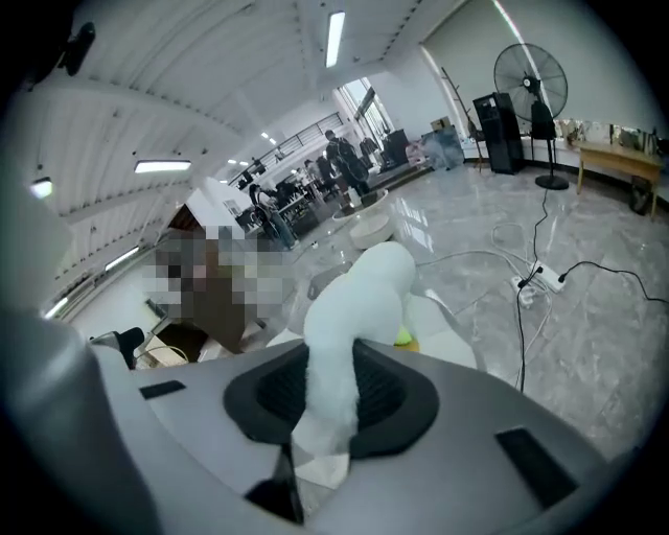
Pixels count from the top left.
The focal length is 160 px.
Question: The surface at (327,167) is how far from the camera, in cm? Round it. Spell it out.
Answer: three hundred seventy-one centimetres

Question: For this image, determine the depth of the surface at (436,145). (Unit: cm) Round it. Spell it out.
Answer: two hundred twenty-two centimetres

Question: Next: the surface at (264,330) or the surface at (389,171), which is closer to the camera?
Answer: the surface at (264,330)

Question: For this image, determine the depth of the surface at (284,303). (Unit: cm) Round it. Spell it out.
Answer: one hundred fifty-nine centimetres

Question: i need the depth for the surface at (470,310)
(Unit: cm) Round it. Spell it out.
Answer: sixty-three centimetres

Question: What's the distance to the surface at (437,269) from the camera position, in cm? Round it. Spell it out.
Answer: ninety-four centimetres

